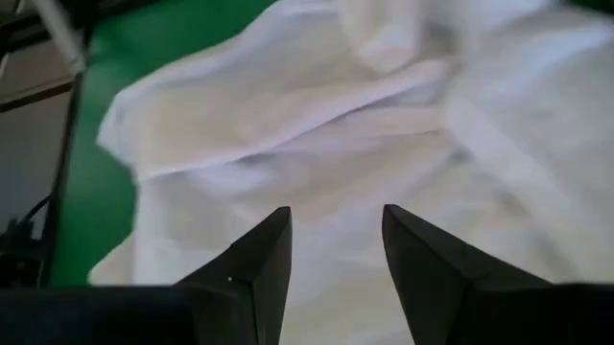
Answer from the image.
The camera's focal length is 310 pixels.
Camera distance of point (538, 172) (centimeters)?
27.1 cm from the camera.

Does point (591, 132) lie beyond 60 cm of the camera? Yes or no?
No

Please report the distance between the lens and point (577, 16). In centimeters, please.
About 30.5 cm from the camera.

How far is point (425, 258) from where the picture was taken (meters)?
Roughly 0.077 m.

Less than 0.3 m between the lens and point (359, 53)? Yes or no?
No

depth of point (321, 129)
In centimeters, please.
Roughly 34.4 cm.

